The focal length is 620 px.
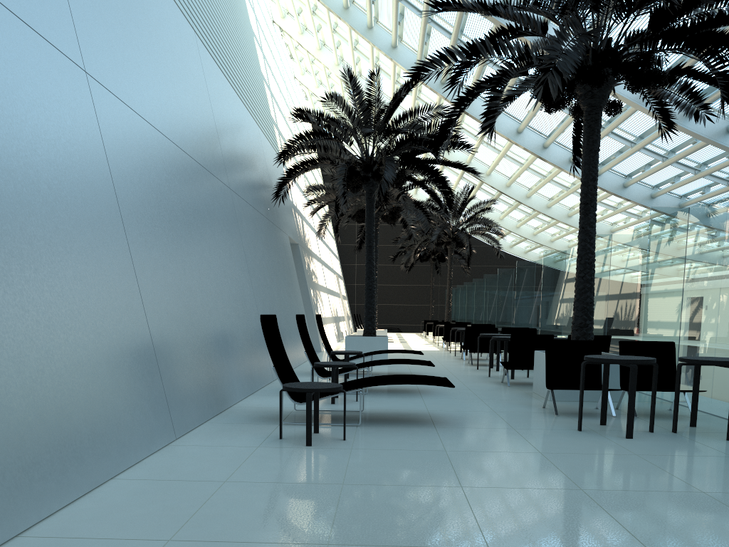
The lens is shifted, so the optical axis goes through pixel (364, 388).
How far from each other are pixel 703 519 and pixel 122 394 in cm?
410

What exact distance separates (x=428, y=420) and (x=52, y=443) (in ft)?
13.6

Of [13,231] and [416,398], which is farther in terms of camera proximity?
[416,398]

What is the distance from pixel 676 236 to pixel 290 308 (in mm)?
8426

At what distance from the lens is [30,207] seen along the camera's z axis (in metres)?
4.01

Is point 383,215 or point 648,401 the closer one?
point 648,401

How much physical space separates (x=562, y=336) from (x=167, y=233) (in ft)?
32.7

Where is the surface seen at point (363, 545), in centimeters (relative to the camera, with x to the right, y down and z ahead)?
(-1, 80, 317)

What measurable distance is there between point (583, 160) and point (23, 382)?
8000 mm

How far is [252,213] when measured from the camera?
39.0ft

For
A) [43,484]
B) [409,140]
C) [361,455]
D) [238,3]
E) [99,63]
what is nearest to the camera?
[43,484]

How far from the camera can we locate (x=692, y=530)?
136 inches

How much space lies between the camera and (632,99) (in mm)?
13872

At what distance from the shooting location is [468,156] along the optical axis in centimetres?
2513

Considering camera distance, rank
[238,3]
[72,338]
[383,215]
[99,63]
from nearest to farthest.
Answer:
[72,338]
[99,63]
[238,3]
[383,215]

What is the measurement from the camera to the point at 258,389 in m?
9.38

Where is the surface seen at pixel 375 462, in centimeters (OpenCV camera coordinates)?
(9, 59, 495)

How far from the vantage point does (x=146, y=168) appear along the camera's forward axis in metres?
6.38

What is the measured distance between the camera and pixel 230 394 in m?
7.81

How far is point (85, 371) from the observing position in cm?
430

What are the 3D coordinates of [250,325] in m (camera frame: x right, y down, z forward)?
(-1.79, -1.00, 9.74)

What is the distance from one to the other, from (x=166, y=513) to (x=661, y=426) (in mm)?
5379

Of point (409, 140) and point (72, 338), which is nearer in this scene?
point (72, 338)
